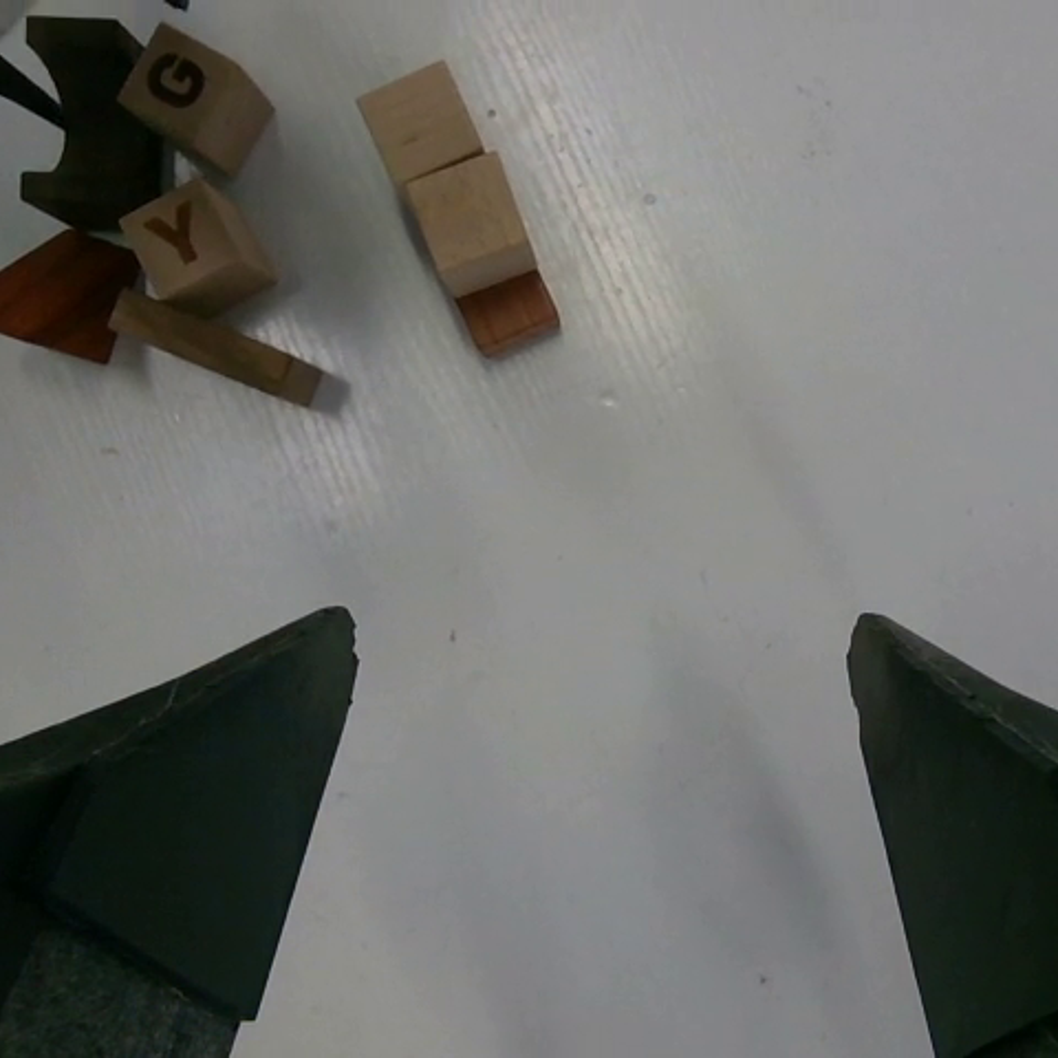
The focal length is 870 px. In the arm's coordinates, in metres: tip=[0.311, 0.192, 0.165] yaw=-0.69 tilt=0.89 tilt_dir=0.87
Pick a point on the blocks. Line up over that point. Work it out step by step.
Blocks: pixel (195, 239)
Going straight down, the gripper lands at: (615, 584)
Error right in the image ≈ -0.134 m
Error up in the image ≈ 0.111 m
Image right, in the arm's axes = (cos(yaw), sin(yaw)) = (cos(-0.69), sin(-0.69)) = (0.771, -0.637)
Image up, in the arm's axes = (-sin(yaw), cos(yaw)) = (0.637, 0.771)
Move = error right * image right + error up * image up = -0.134 * (0.771, -0.637) + 0.111 * (0.637, 0.771) = (-0.033, 0.171) m
Target = tip + move = (0.311, 0.192) + (-0.033, 0.171) = (0.278, 0.363) m
Length of the move = sqrt((-0.033)^2 + 0.171^2) = 0.174 m
Already lined up (within 0.02 m)? 0.174 >= 0.02, so no
